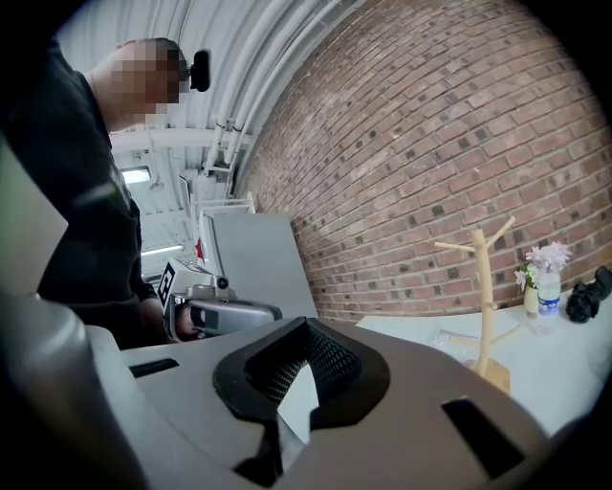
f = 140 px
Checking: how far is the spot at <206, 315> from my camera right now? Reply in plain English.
Estimated at 119mm.

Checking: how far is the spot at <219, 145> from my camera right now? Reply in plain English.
Estimated at 1205mm.

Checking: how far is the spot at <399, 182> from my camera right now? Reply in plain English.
Estimated at 495mm.

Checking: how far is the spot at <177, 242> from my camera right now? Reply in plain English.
Estimated at 3048mm.

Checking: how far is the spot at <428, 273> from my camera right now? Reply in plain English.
Estimated at 461mm.

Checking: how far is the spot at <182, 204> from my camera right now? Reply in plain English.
Estimated at 2310mm.

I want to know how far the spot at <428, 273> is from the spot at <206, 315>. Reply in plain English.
About 673mm apart.

